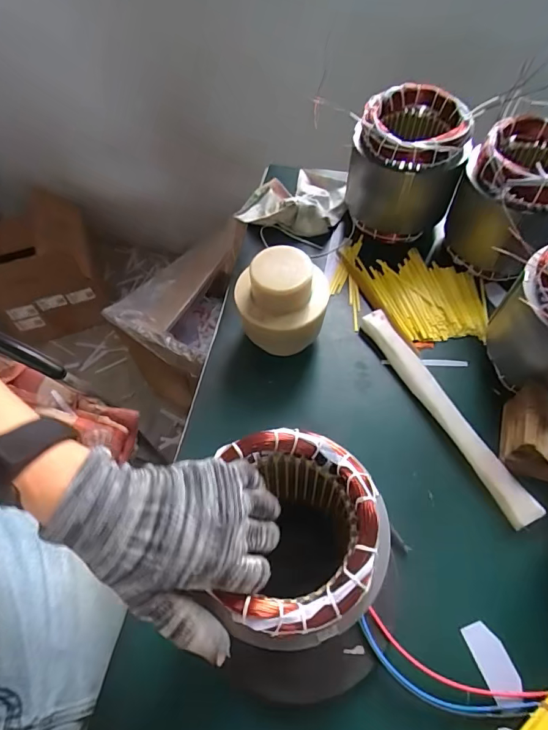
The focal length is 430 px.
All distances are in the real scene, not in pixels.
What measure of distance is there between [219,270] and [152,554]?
107.8 cm

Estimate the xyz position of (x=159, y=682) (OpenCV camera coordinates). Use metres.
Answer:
(-0.106, 0.293, 0.400)

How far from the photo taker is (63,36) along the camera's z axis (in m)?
1.021

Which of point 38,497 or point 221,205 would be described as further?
point 221,205

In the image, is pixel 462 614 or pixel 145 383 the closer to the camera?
pixel 462 614

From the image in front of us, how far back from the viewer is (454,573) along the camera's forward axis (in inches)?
17.34

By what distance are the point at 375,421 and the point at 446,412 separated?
3.24 inches

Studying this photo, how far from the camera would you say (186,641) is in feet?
0.832

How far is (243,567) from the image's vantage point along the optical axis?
272 millimetres

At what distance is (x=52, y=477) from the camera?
0.256 meters

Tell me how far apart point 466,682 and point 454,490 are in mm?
176

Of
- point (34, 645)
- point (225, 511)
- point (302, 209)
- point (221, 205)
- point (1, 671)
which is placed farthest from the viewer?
point (221, 205)

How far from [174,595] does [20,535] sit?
0.747 ft

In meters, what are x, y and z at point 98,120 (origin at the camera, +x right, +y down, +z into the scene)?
(-0.503, -0.700, 1.239)

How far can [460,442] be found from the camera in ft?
1.637

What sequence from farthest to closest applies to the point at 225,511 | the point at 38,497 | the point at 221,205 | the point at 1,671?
the point at 221,205
the point at 1,671
the point at 225,511
the point at 38,497

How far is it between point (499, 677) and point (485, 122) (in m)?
0.616

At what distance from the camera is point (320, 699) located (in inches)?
15.01

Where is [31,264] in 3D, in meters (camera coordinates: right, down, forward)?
(-0.706, -0.293, 1.261)

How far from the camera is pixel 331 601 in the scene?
0.279 m

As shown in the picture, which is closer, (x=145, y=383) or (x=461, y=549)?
(x=461, y=549)

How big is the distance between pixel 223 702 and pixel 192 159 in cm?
120.7

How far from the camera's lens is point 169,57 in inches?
33.64
